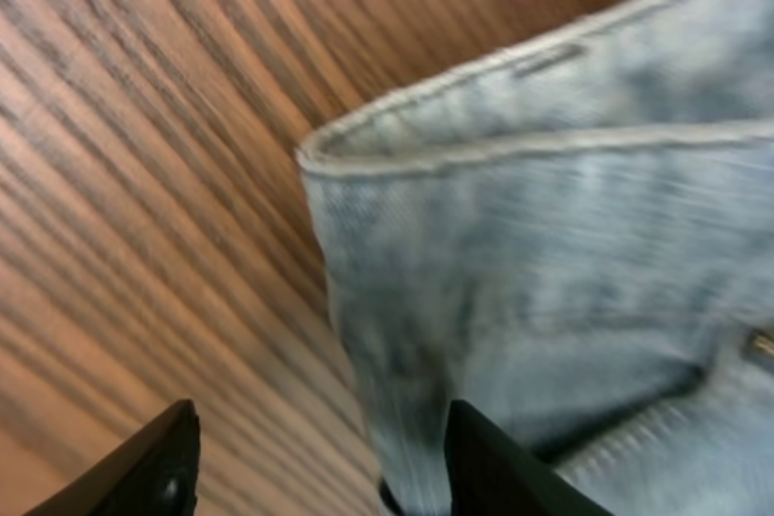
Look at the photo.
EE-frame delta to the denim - right: 0.042 m, up: 0.045 m, forward: 0.013 m
